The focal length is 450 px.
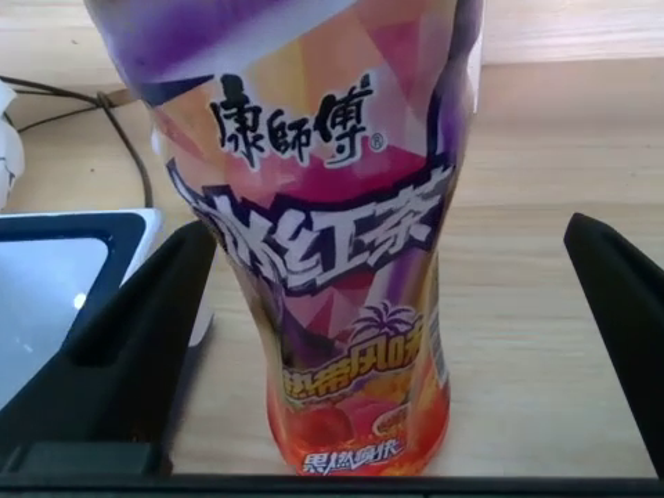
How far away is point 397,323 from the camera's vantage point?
0.10 meters

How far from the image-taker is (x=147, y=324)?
0.284 feet

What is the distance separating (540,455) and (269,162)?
0.491 ft

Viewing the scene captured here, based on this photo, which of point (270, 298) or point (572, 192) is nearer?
point (270, 298)

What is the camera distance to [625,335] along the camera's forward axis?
93mm

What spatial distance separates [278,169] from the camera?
64 mm

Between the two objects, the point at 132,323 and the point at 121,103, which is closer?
the point at 132,323

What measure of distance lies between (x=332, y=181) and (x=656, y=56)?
46.0 cm

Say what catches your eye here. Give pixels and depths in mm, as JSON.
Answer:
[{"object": "bottle", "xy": [321, 237], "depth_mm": 73}]

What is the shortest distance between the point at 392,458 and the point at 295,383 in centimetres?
4.4

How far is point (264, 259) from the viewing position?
0.08 m

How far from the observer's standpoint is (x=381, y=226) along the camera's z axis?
74 millimetres

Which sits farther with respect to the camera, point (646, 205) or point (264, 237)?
point (646, 205)

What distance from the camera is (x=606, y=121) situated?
32.2 centimetres

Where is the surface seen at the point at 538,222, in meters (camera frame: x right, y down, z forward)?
(0.116, -0.015, 0.248)

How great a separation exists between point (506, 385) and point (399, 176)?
0.14 m

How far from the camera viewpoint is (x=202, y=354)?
0.681 ft

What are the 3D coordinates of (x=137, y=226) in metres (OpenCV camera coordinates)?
(-0.073, -0.009, 0.177)
